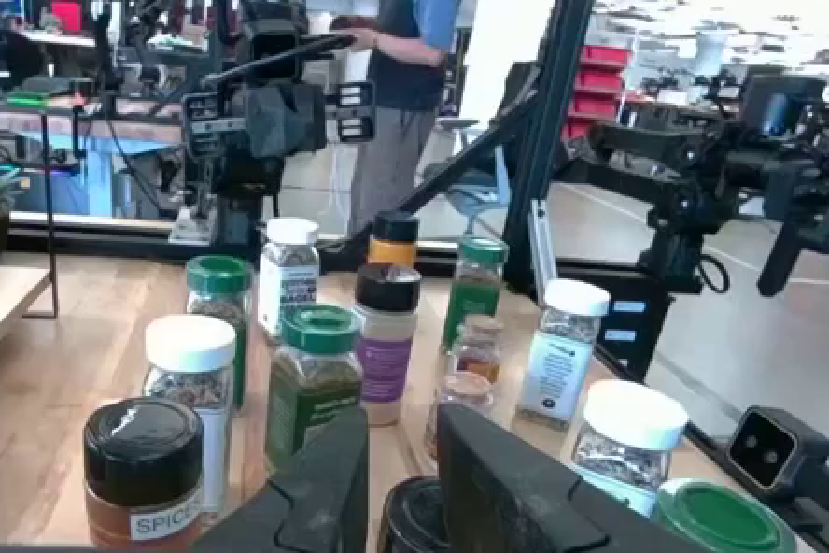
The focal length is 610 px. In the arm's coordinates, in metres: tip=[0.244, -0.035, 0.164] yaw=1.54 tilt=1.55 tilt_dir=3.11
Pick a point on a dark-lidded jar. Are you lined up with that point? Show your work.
Dark-lidded jar: at (415, 546)
Where the gripper would land if lowered straight down: below the image
Error right in the image ≈ 0.020 m
Error up in the image ≈ 0.056 m
Image right, in the arm's axes = (cos(yaw), sin(yaw)) = (cos(1.54), sin(1.54)) = (0.031, 1.000)
Image up, in the arm's axes = (-sin(yaw), cos(yaw)) = (-1.000, 0.031)
Move = error right × image right + error up × image up = 0.020 × (0.031, 1.000) + 0.056 × (-1.000, 0.031) = (-0.055, 0.022) m
New position = tip + move = (0.244, -0.035) + (-0.055, 0.022) = (0.189, -0.013) m
Length of the move = √((-0.055)² + 0.022²) = 0.059 m
Lined up (within 0.02 m)? 0.059 ≥ 0.02, so no
